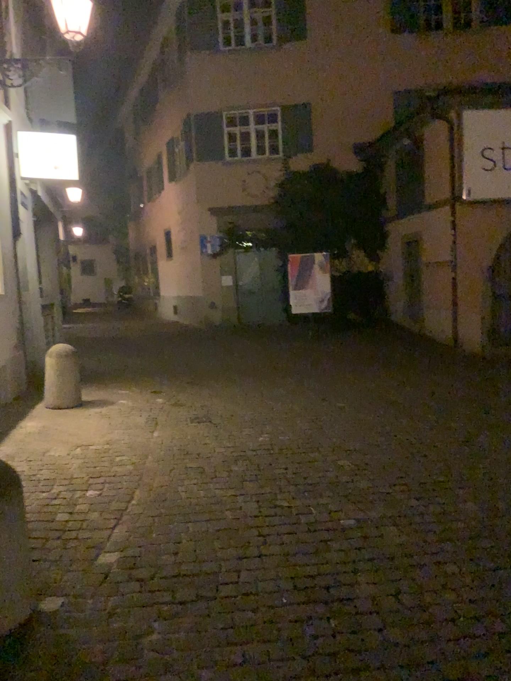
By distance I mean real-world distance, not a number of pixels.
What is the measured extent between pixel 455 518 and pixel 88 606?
2.12m

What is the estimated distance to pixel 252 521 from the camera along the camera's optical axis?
333 cm

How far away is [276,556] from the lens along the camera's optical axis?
2.92 m

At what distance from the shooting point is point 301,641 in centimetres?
224

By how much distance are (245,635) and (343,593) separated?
54cm

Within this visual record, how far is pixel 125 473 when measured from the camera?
4094 millimetres

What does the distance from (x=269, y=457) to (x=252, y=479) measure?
451 millimetres

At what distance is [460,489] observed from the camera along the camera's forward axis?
380cm

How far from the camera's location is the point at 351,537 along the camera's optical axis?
3.12 meters

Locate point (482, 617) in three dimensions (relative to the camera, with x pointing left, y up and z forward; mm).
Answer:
(-973, -1217, 2424)

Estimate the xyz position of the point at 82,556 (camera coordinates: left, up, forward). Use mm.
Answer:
(885, -1149, 2916)

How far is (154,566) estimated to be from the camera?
2809 mm

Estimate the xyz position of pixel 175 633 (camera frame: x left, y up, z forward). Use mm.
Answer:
(318, -1212, 2285)

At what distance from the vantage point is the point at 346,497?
12.1ft

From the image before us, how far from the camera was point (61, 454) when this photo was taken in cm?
452
